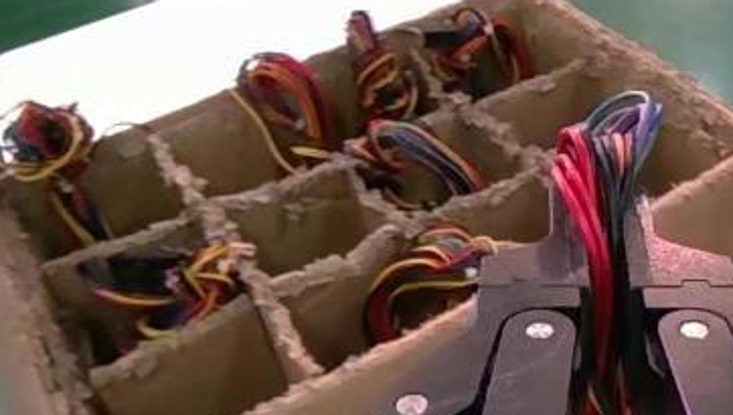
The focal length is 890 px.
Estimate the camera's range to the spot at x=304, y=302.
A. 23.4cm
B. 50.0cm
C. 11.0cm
B.
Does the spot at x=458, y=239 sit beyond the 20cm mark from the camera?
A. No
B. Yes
B.
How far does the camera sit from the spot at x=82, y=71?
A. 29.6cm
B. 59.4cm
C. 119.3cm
C.
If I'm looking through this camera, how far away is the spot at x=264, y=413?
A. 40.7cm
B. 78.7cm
A.
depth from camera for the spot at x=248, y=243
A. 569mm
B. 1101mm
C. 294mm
A.
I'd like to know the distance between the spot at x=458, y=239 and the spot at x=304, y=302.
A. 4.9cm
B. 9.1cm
B.
